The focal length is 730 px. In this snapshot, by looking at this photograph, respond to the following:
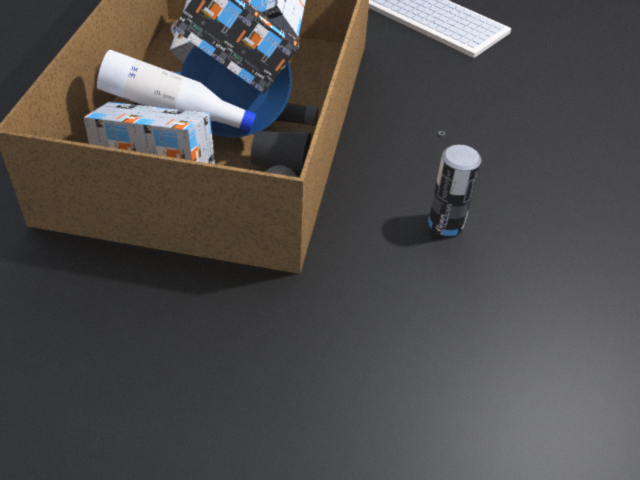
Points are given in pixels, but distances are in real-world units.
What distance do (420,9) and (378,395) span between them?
2.982 ft

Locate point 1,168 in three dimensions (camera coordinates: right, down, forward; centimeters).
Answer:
(-49.3, -11.1, 112.6)

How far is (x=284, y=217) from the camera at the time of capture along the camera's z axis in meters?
0.929

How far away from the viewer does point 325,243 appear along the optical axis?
3.424ft

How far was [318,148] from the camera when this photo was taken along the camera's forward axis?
0.971 meters

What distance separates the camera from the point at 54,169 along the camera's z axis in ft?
3.110

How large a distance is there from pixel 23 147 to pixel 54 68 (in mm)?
163

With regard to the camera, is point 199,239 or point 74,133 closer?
point 199,239

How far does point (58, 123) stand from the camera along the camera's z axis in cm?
107.2

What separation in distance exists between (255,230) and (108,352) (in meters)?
0.240

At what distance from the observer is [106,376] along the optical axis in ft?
2.875

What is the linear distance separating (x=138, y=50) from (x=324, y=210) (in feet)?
1.665

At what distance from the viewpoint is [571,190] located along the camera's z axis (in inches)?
45.07

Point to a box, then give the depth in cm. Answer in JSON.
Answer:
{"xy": [239, 39], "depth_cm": 106.8}

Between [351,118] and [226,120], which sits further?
[351,118]

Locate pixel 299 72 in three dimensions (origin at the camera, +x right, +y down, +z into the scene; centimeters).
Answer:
(-3.8, -30.7, 133.6)

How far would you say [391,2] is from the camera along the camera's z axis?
1.501 meters

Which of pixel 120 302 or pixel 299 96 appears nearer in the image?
pixel 120 302

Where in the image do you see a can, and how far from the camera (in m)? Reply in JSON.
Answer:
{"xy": [454, 189], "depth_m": 0.993}
